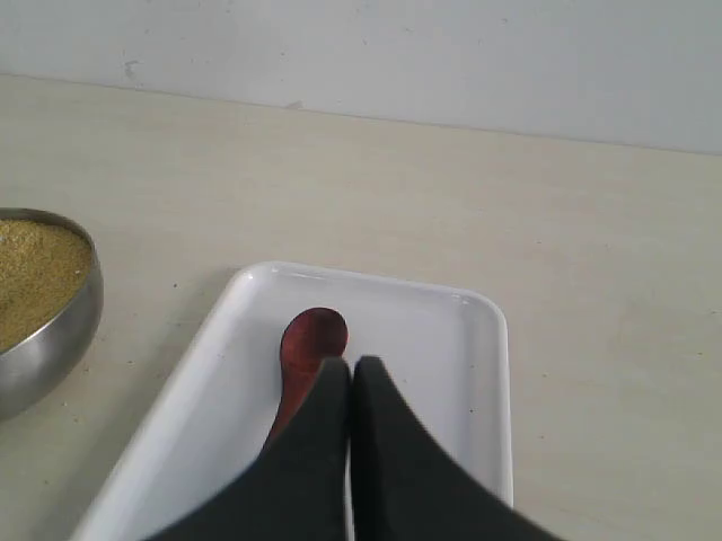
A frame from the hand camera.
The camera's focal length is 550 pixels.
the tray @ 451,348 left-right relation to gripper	Right.
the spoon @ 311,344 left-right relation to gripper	Left.
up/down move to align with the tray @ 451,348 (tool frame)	13cm down.
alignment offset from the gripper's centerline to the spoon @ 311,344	3cm to the left, 11cm down.
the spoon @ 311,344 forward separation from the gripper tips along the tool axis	21cm.
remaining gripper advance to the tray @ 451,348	23cm.
